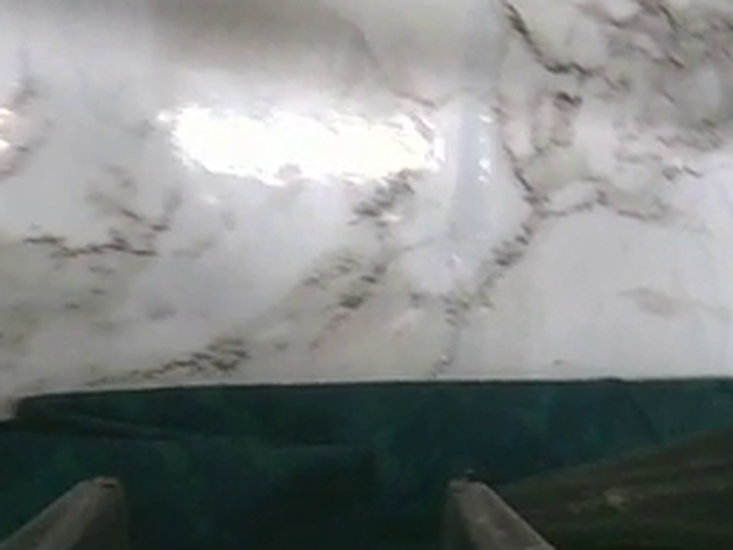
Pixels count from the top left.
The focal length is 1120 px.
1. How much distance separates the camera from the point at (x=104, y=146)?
19.7 centimetres
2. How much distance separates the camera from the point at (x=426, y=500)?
22.1 centimetres
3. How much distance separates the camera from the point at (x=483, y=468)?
22.8 centimetres
